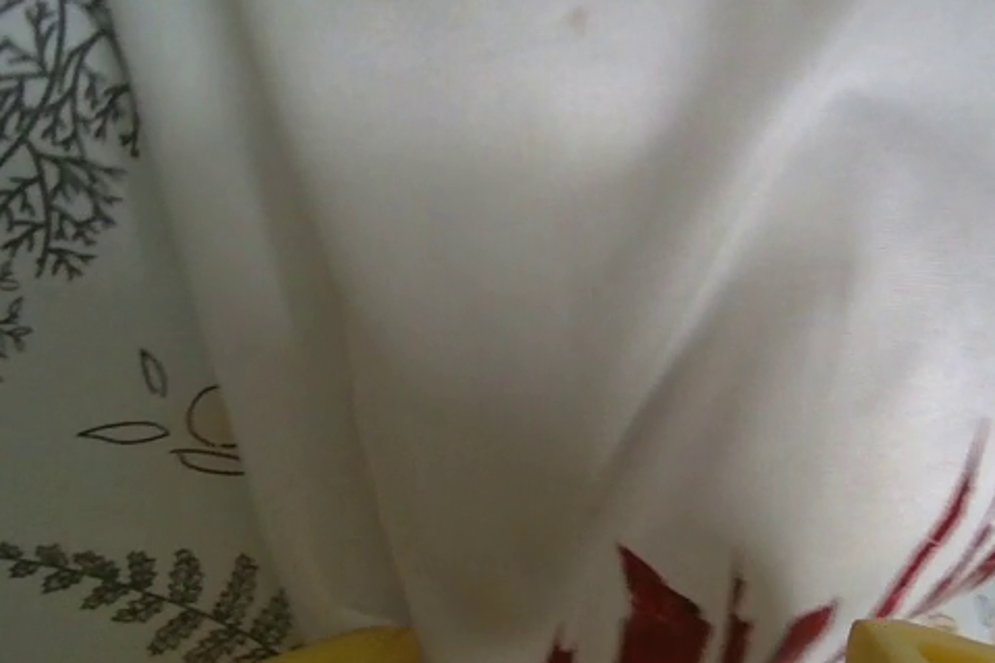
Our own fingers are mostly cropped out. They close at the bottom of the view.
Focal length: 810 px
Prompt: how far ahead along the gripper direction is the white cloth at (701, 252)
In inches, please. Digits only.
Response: 1.4

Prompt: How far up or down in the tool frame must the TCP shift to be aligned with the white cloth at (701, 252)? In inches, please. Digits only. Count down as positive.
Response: -1.5

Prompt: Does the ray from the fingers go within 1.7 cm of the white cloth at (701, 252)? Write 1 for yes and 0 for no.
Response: 0

